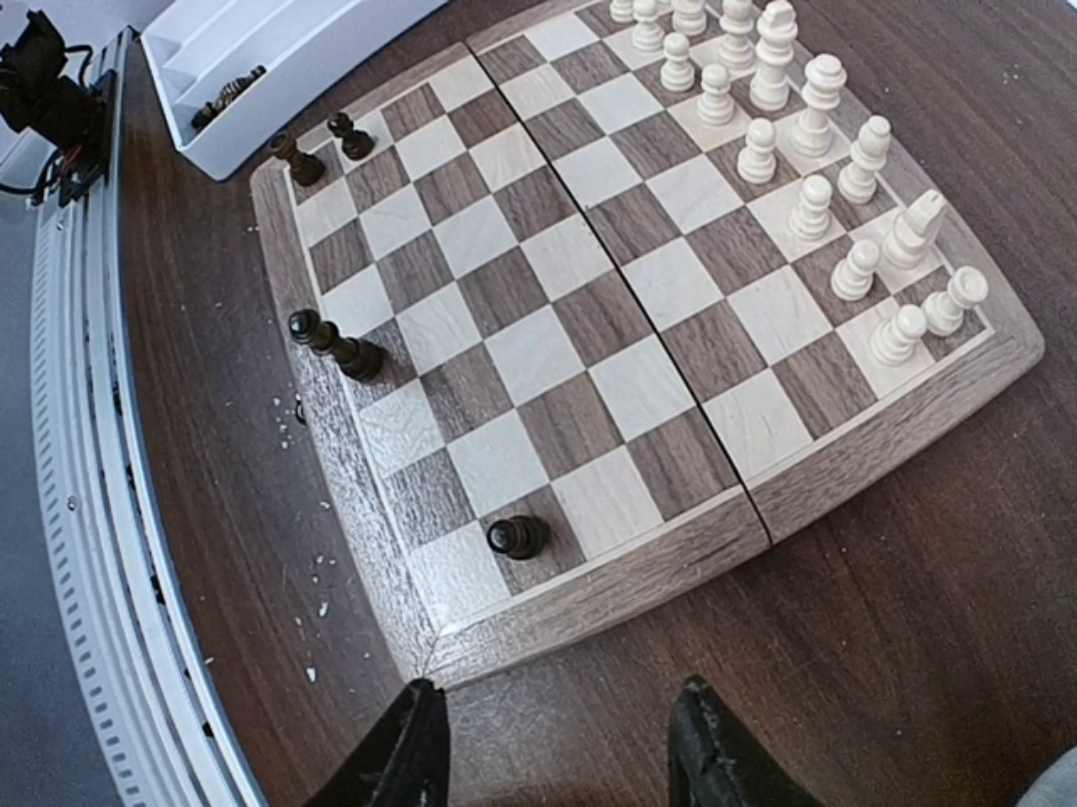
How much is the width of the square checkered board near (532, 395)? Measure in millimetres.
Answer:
Probably around 119 millimetres.
